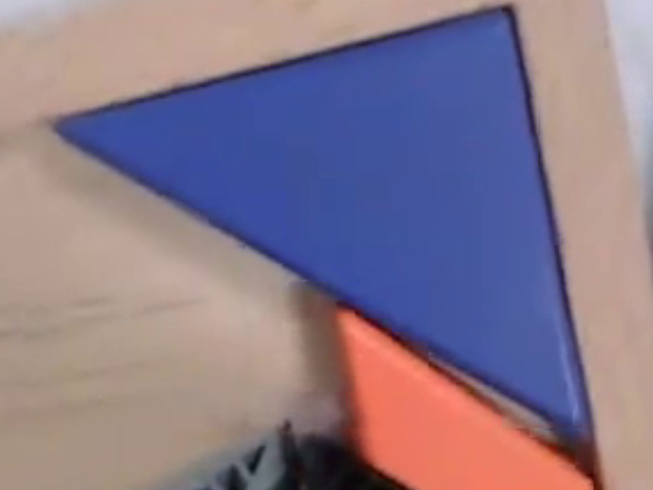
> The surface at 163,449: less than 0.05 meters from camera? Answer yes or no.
no
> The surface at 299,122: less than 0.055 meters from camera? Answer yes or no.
no
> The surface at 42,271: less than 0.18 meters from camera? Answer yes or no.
yes
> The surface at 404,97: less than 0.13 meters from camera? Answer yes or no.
yes
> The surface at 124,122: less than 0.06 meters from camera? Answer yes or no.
no
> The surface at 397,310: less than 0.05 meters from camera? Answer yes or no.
no
